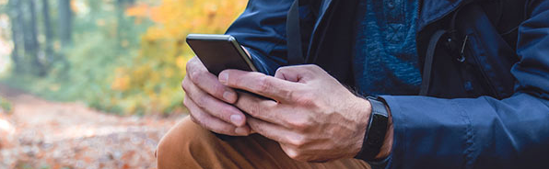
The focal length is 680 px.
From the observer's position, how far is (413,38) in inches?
74.9

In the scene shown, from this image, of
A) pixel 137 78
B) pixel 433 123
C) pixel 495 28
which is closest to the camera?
pixel 433 123

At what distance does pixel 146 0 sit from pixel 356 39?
1976 cm

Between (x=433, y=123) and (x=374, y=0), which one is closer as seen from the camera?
(x=433, y=123)

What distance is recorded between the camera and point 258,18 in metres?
2.13

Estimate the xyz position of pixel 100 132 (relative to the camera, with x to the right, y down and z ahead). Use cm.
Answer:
(-259, 72, 989)

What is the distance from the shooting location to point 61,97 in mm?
22666

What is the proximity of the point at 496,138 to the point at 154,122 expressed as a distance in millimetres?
9990

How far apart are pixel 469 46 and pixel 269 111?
1.83 ft

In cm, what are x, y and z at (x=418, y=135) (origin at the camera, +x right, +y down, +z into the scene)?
(30, 11, 147)

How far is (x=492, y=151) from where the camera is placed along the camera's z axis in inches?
58.8

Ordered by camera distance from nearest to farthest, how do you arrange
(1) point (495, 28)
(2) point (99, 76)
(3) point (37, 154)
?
(1) point (495, 28) → (3) point (37, 154) → (2) point (99, 76)

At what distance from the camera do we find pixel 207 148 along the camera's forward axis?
6.20 ft

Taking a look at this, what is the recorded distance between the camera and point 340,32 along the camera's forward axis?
2060 mm

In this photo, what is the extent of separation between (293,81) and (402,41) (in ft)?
1.71

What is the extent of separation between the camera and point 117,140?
8250mm

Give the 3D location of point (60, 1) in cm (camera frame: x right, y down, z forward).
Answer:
(-857, -333, 2634)

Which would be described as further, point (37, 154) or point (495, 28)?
point (37, 154)

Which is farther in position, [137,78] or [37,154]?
[137,78]

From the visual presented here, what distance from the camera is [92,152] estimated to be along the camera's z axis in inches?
293

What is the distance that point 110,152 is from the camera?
7288 mm

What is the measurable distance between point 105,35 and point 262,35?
20.9 metres

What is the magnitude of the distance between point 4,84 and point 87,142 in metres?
25.7
